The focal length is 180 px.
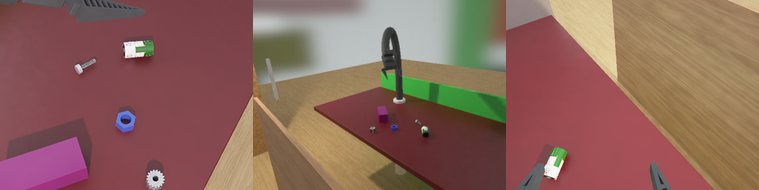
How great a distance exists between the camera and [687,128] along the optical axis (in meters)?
0.96

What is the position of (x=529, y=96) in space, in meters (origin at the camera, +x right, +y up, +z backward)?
(-0.305, -0.007, -0.506)

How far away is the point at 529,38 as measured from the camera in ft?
2.26

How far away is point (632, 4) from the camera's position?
2.796ft

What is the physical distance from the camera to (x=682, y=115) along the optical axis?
36.69 inches

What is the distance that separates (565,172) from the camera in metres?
0.37

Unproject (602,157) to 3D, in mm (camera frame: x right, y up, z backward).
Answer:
(-70, -145, -398)

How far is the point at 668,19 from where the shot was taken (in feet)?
2.35

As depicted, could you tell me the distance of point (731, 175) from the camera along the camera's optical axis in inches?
32.91

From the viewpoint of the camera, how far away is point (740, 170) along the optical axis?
0.77 metres

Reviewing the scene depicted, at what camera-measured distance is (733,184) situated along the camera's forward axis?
2.794 ft

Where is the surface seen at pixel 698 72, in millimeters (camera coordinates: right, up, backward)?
(254, 85, -716)
